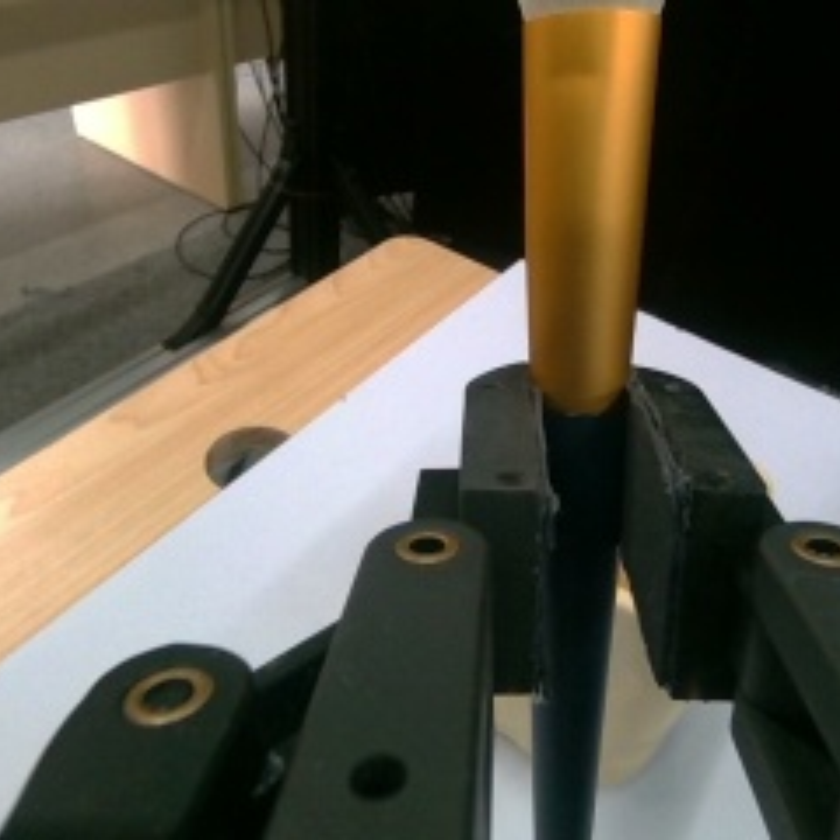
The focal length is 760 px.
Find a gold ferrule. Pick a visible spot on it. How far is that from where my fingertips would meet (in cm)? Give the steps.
Where the fingertips would meet: at (568, 433), depth ~ 11.2 cm
Gold ferrule: at (589, 47), depth ~ 7.7 cm
Forward = object depth - fingertip depth = 7.7 - 11.2 = -3.5 cm
Right of the fingertips ~ -0.1 cm
Down from the fingertips ~ -4.0 cm
Total distance = sqrt(forward**2 + right**2 + down**2) = sqrt((-3.5)**2 + (-0.1)**2 + (-4.0)**2) = 5.3 cm
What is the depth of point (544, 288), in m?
0.090
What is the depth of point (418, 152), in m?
1.418
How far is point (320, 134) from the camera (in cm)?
136.9
